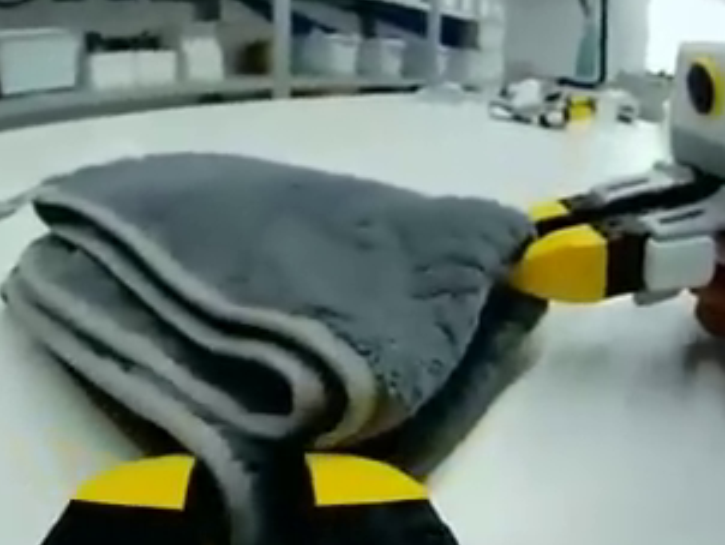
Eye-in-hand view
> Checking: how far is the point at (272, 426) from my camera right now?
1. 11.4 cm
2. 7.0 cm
1
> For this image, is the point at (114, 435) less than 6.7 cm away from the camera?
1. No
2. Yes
1
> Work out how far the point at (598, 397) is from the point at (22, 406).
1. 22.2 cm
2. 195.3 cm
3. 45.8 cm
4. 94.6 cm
1
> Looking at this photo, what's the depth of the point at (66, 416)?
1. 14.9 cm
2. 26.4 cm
1
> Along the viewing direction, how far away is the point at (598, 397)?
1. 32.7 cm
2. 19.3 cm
2
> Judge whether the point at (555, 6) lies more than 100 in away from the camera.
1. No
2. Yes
2
